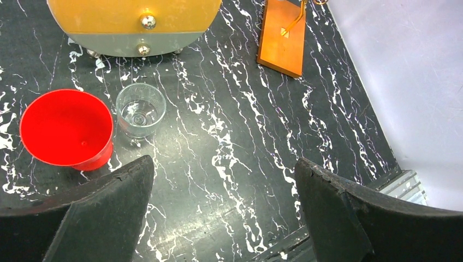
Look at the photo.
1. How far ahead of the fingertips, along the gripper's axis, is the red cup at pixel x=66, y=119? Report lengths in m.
0.120 m.
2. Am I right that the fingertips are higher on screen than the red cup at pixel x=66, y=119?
No.
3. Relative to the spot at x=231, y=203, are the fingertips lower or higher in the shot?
Higher.
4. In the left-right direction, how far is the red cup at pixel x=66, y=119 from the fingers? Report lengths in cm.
20.0 cm to the left.
